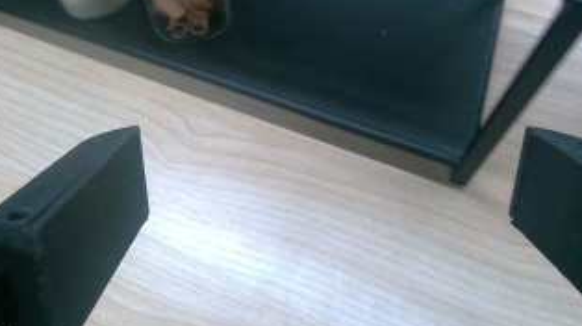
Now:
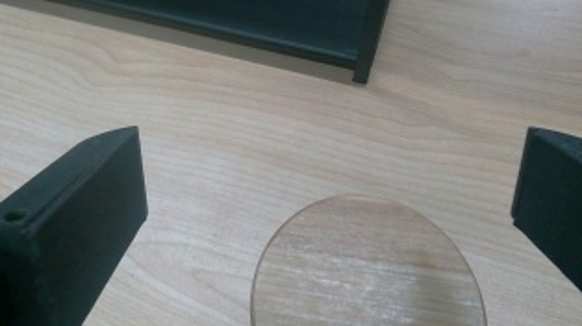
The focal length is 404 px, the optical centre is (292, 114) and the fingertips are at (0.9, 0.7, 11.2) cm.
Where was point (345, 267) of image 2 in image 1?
out of view
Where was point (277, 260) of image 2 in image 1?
out of view
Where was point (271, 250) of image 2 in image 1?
out of view
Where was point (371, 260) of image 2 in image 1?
out of view
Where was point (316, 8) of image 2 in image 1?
[409, 89]
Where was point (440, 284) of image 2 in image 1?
out of view
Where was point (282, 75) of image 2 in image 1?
[371, 166]
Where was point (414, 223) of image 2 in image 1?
out of view
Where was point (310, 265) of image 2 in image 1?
out of view
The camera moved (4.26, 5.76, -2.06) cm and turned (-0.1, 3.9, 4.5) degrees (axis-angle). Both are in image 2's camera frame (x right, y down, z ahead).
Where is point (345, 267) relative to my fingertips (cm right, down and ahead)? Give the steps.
Same point in image 1: out of view, so can't triangulate
Depth ≈ 12.1 cm
Right of the camera = (x − centre x) × depth ÷ focal length = (345 − 292) × 12.1 ÷ 404 = 1.6 cm
Down from the camera = (y − centre y) × depth ÷ focal length = (267 − 114) × 12.1 ÷ 404 = 4.6 cm
From the fingertips = (right, down, depth) − fingertips = (1.6, 4.6, 12.1) − (0.9, 0.7, 11.2) = (0.7, 3.9, 0.9) cm
Is that point where the fingertips would close? no
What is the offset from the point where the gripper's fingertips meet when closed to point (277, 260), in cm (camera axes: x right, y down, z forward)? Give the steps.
Same point in image 1: out of view, so can't triangulate
Depth ≈ 12.2 cm
Right of the camera = (x − centre x) × depth ÷ focal length = (277 − 292) × 12.2 ÷ 404 = -0.5 cm
Down from the camera = (y − centre y) × depth ÷ focal length = (260 − 114) × 12.2 ÷ 404 = 4.4 cm
From the fingertips = (right, down, depth) − fingertips = (-0.5, 4.4, 12.2) − (0.9, 0.7, 11.2) = (-1.4, 3.7, 1.0) cm
Is that point where the fingertips would close? no
